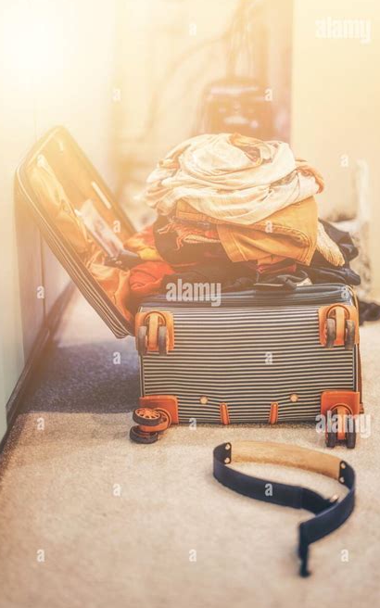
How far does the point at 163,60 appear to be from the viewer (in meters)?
4.15

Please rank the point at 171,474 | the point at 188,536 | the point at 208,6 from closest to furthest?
1. the point at 188,536
2. the point at 171,474
3. the point at 208,6

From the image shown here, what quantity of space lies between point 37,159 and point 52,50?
715 mm

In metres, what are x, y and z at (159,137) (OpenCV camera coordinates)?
(-0.18, -0.99, 4.21)

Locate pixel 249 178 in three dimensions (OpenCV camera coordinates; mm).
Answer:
(158, -332, 1875)

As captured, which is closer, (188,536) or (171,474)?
(188,536)

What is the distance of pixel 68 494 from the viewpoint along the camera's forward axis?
1.52 meters

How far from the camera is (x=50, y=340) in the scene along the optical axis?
253 cm

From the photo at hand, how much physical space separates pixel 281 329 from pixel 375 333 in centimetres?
96

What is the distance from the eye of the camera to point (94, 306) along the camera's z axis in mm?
1900

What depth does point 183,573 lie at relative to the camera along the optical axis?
49.2 inches

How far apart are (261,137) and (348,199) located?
0.45m

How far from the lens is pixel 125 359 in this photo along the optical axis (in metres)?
2.40

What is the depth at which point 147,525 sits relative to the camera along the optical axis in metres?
1.40

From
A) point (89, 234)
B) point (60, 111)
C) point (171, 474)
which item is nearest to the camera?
point (171, 474)

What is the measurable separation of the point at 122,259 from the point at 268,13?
5.94 feet

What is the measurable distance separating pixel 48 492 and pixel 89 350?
1000mm

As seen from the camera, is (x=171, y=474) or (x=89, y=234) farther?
(x=89, y=234)

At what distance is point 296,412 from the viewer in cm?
181

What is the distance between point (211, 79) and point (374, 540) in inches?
130

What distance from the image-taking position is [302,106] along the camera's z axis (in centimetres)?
299

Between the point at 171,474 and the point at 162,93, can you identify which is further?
the point at 162,93

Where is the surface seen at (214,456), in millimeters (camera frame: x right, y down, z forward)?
(56, 346, 1595)
